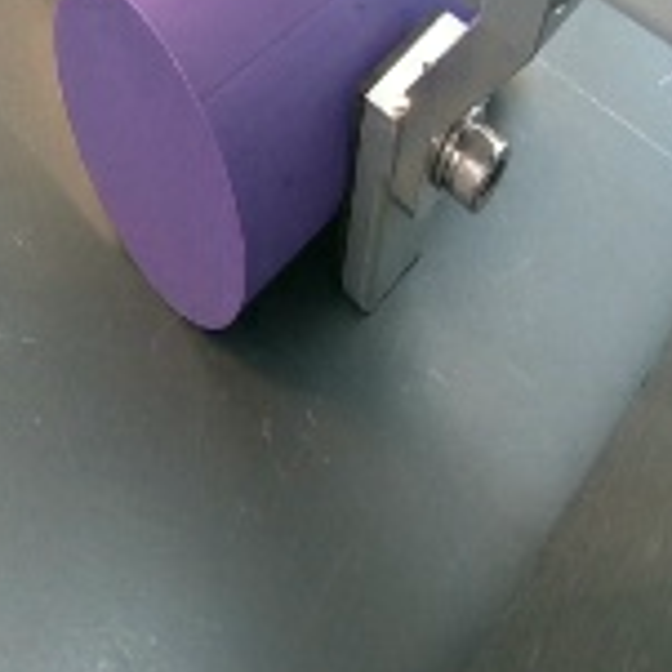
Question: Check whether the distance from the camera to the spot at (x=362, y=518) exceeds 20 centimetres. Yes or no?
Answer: no

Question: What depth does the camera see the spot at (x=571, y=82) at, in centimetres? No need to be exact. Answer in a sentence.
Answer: The spot at (x=571, y=82) sits 18 centimetres from the camera.

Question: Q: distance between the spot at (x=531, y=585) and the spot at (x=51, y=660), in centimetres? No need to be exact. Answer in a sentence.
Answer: distance from the spot at (x=531, y=585) to the spot at (x=51, y=660) is roughly 7 centimetres

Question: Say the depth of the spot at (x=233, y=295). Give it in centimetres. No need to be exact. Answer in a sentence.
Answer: In camera coordinates, the spot at (x=233, y=295) has a depth of 12 centimetres.

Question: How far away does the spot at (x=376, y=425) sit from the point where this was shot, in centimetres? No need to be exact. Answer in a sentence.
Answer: The estimated depth of the spot at (x=376, y=425) from the camera is 13 centimetres.

